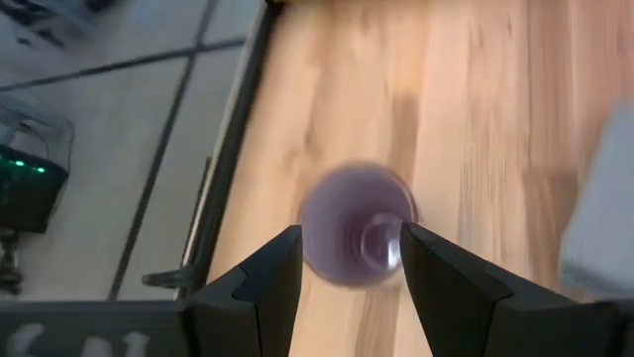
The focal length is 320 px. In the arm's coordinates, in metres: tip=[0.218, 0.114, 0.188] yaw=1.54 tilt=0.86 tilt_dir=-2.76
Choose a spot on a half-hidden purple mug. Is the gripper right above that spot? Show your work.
Half-hidden purple mug: at (360, 206)
Where the gripper would land: (431, 291)
Gap right in the image ~ -0.033 m
Gap up in the image ~ 0.054 m
Image right, in the arm's axes = (cos(yaw), sin(yaw)) = (cos(1.54), sin(1.54)) = (0.031, 1.000)
Image up, in the arm's axes = (-sin(yaw), cos(yaw)) = (-1.000, 0.031)
Move = gap right * image right + gap up * image up = -0.033 * (0.031, 1.000) + 0.054 * (-1.000, 0.031) = (-0.055, -0.031) m
New position = tip + move = (0.218, 0.114) + (-0.055, -0.031) = (0.163, 0.083) m
Distance to move = sqrt((-0.055)**2 + (-0.031)**2) = 0.063 m
Lined up (within 0.02 m)? 0.063 >= 0.02, so no
